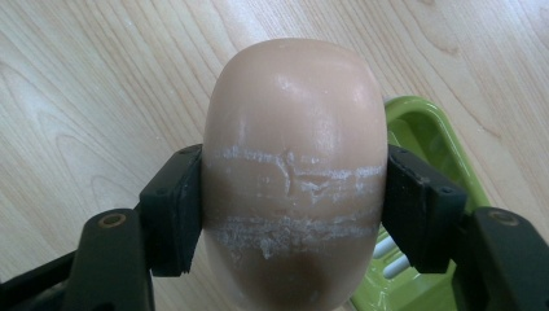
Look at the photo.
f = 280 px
1. Range to point (x=135, y=266)?
[A] 5 cm
[B] 1 cm
[C] 12 cm
[D] 2 cm
A
2. distance camera the soap dish located at (x=429, y=138)
[A] 31 cm
[B] 15 cm
B
3. Looking at this photo, what's the depth of point (x=172, y=218)?
[A] 7 cm
[B] 4 cm
[C] 11 cm
[D] 17 cm
A
4. Compute the depth of point (x=93, y=145) in camera coordinates.
[A] 23 cm
[B] 11 cm
[C] 16 cm
C
5. Point (x=411, y=44) closer than point (x=244, y=119)?
[A] No
[B] Yes
A
6. what depth is point (x=33, y=217) at
[A] 16 cm
[B] 30 cm
A
7. Quick one: depth of point (x=470, y=123)?
[A] 33 cm
[B] 18 cm
B
8. The soap dish located at (x=429, y=138) and point (x=135, y=266): distance?
[A] 33 cm
[B] 15 cm
B
